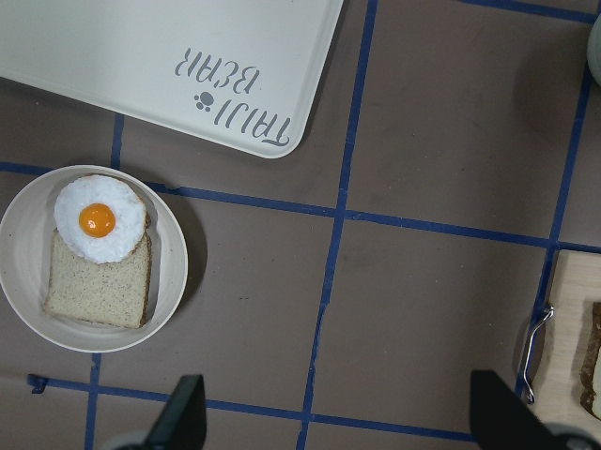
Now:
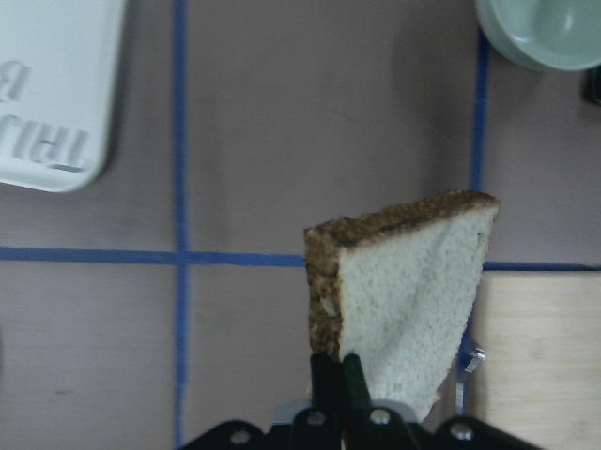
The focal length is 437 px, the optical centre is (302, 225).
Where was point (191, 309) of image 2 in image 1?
[342, 251]
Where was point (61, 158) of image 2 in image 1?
[271, 136]
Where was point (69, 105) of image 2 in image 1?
[281, 99]
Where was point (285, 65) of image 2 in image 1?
[434, 82]
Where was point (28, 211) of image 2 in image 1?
[243, 169]
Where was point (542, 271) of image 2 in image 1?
out of view
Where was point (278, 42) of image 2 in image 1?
[431, 65]
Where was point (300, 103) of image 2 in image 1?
[441, 111]
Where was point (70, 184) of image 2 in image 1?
[275, 153]
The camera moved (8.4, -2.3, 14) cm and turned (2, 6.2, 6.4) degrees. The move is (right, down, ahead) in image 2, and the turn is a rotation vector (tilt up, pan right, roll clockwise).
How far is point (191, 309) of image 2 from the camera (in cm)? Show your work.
Match in image 1: (342, 251)
Lens distortion: small
With the camera's turn undone = (342, 251) rotated by (-2, -6.2, -6.4) degrees = (298, 264)
Disparity in x = 298 - 191 = 107 px
Pixels from centre = 298 - 302 = -4 px
Depth = (focal length * move right - pixels from centre * move ahead) / disparity = (437 * 8.4 - (-4) * 14) / 107 = (3670.8 - (-56)) / 107 = 3726.8 / 107 = 34.8 cm
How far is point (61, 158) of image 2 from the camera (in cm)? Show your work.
Match in image 1: (271, 136)
Lens distortion: small
With the camera's turn undone = (271, 136) rotated by (-2, -6.2, -6.4) degrees = (214, 157)
Disparity in x = 214 - 61 = 153 px
Pixels from centre = 214 - 302 = -88 px
Depth = (focal length * move right - pixels from centre * move ahead) / disparity = (437 * 8.4 - (-88) * 14) / 153 = (3670.8 - (-1232)) / 153 = 4902.8 / 153 = 32.0 cm
